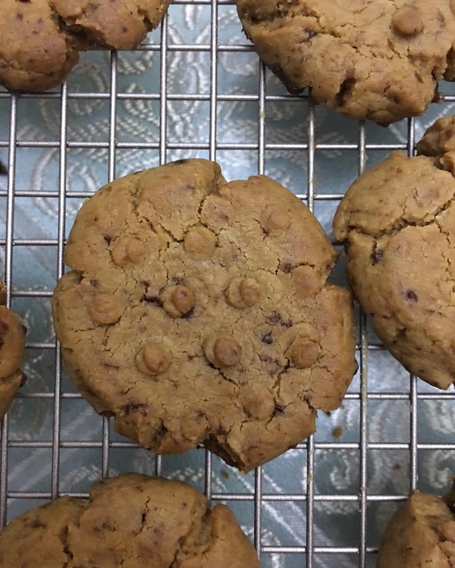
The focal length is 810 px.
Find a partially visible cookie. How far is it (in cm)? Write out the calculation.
Position in the image: (205, 312)
Endpoints: (91, 198), (314, 428)
Apparent span = √((314 − 91)² + (428 − 198)²) = 320 px
Real span ≈ 7.7 cm
Depth = focal length × real span / apparent span = 810 × 7.7 / 320 = 19.5 cm
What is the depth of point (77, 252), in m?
0.196
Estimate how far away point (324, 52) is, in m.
0.200
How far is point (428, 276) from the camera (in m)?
0.193
